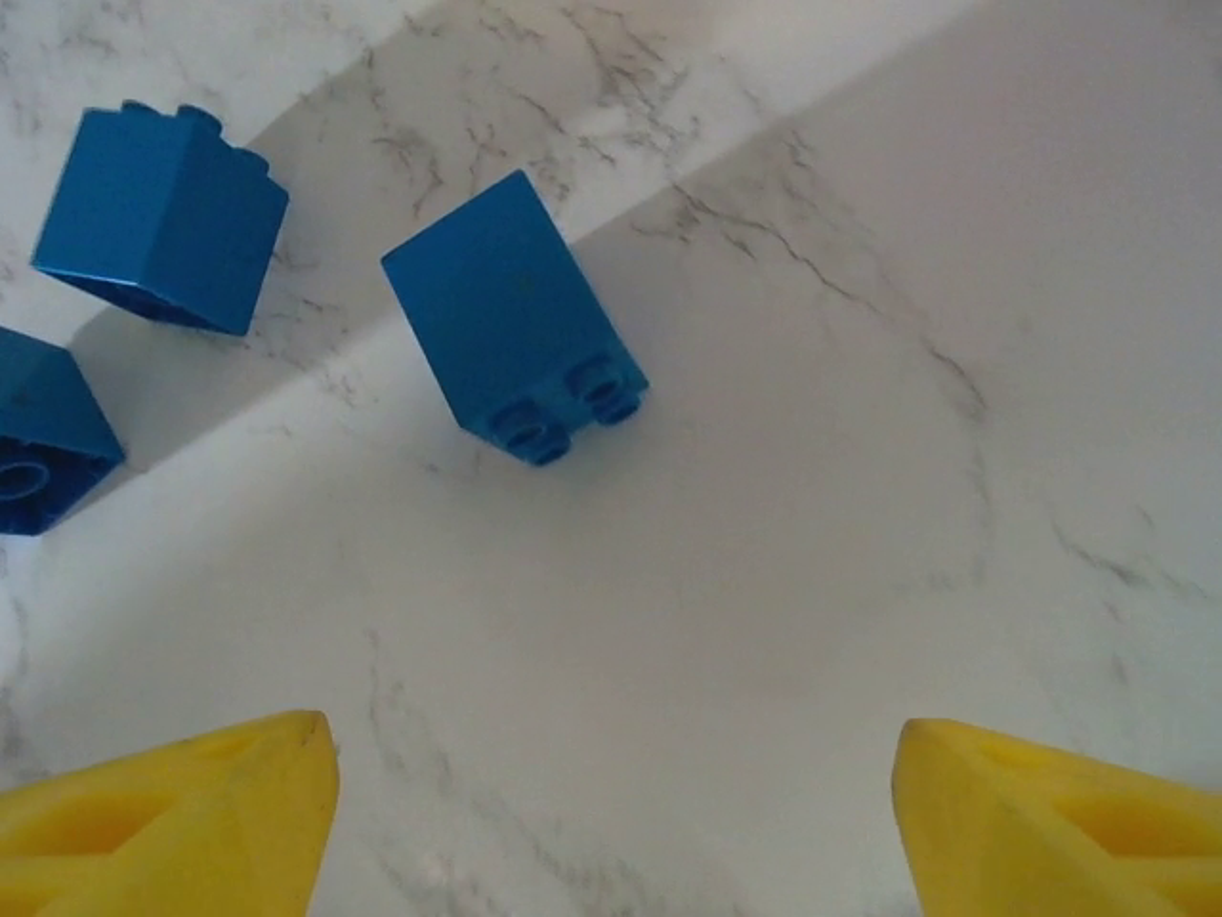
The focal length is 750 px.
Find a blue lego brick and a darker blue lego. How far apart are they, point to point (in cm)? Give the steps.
Blue lego brick: pixel (167, 214), depth: about 15.5 cm
Darker blue lego: pixel (58, 440), depth: about 16.8 cm
Offset across the image: about 5.7 cm
Depth offset = 16.8 - 15.5 = 1.3 cm
Total distance = sqrt(offset across the image^2 + depth offset^2) = sqrt(5.7^2 + 1.3^2) = 5.8 cm
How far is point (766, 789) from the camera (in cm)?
13.6
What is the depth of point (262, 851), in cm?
7.6
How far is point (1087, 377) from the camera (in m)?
0.136
